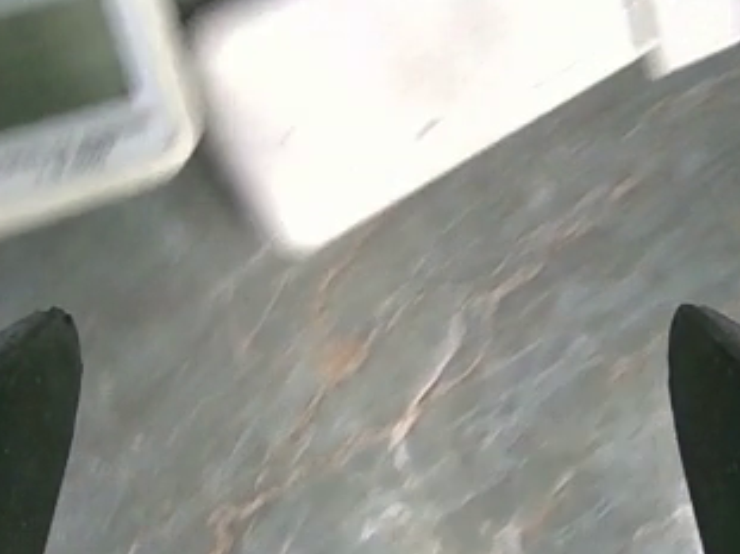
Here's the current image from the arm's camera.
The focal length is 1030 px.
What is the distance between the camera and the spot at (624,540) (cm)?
30.2 centimeters
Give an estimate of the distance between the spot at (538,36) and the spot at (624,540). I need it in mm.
156 millimeters
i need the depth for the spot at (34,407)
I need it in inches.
5.2 inches
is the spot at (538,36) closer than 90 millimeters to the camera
no
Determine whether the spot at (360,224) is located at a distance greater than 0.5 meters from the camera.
no
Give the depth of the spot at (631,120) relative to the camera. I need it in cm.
26.2 centimeters
